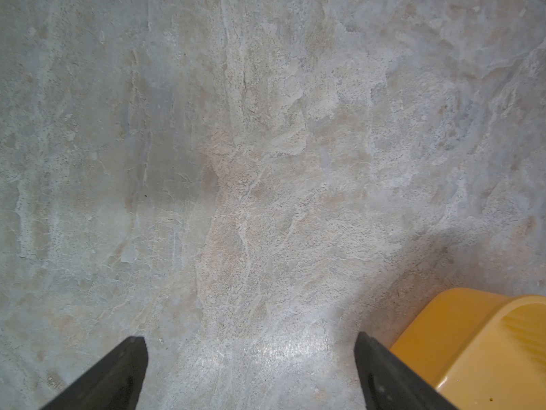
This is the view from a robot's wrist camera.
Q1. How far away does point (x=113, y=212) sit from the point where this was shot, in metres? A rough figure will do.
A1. Depth: 0.19 metres.

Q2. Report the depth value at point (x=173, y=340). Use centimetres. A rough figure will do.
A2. Close to 19 centimetres.

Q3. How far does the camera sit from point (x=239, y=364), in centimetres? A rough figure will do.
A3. The depth is 20 centimetres.

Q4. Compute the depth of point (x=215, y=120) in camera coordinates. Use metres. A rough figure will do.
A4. 0.21 metres.

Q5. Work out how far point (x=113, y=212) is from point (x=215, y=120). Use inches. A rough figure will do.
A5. Roughly 5 inches in a straight line.

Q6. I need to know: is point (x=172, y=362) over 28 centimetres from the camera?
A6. No.

